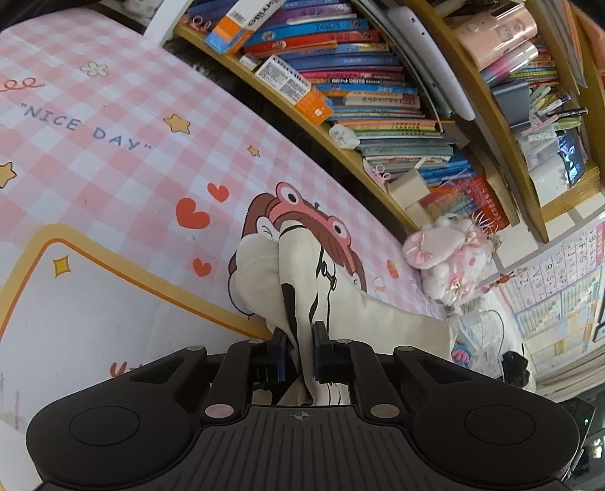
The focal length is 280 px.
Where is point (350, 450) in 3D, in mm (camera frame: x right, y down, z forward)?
(10, 39, 48)

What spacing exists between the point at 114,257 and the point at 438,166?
0.590 metres

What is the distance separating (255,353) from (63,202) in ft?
0.577

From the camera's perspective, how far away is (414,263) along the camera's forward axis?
526 millimetres

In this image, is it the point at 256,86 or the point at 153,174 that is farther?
the point at 256,86

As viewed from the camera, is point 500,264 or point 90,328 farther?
point 500,264

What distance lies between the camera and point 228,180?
0.281m

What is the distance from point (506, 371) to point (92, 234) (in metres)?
1.525

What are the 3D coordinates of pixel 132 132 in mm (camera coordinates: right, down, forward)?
(-163, -122, 212)

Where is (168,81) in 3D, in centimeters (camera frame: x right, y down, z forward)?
(-17.5, -23.4, 28.2)

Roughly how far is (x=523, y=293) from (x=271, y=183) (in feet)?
4.768

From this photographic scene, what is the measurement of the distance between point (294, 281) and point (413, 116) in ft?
1.555

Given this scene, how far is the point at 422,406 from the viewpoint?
0.059 meters

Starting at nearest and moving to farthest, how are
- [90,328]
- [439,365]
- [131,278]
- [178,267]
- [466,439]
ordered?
[466,439]
[439,365]
[90,328]
[131,278]
[178,267]

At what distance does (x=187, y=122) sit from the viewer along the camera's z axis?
0.901ft

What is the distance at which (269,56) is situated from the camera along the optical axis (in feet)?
1.256

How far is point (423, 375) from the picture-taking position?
0.239ft

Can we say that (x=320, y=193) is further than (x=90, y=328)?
Yes

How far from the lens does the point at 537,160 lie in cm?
37.9

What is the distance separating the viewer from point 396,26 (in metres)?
0.302

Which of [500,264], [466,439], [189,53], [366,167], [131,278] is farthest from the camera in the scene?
[500,264]

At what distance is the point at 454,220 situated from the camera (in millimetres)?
551

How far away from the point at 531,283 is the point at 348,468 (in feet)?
5.025
